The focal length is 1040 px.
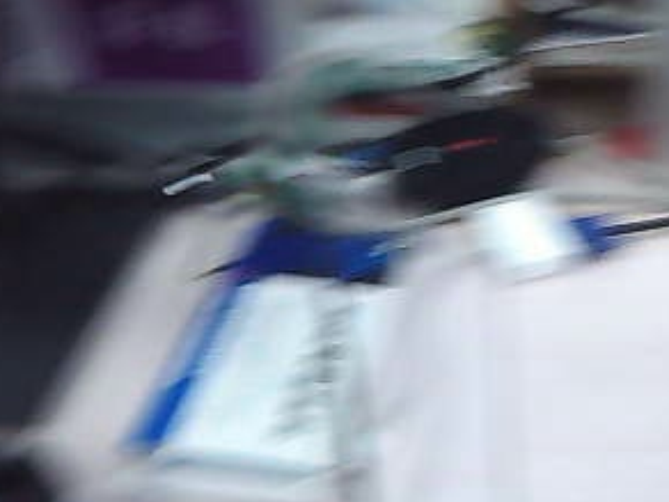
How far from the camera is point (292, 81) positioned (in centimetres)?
64.2

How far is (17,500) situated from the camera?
0.451 meters

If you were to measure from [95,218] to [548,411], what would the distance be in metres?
0.305

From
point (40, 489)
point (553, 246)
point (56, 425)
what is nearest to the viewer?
point (40, 489)

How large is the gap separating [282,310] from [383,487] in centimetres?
11.8

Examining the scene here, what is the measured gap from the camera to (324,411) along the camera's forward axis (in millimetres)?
490

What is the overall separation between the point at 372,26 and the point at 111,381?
0.296 metres

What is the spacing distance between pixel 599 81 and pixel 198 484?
15.91 inches

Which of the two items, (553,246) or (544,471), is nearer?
(544,471)

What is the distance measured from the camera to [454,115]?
66.1 cm

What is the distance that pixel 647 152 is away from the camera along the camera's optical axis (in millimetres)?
657

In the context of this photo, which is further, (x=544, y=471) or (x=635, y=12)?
(x=635, y=12)

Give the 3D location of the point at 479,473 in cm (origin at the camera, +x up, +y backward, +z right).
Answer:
(-10.4, -47.9, 6.8)

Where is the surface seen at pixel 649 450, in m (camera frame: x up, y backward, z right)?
(-0.095, -0.479, 0.150)

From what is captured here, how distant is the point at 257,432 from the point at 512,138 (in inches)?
10.56

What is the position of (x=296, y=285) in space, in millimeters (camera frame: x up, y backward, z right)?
(-19, -570, -20)

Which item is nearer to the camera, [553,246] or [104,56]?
[553,246]

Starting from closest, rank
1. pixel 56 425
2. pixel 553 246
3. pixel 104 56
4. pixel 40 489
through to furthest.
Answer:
pixel 40 489
pixel 56 425
pixel 553 246
pixel 104 56

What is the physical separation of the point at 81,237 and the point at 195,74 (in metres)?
0.117

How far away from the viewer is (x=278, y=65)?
0.633m

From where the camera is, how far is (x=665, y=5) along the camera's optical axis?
1.952 ft

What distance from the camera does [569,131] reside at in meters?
0.702

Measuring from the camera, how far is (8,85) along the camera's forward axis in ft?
2.164
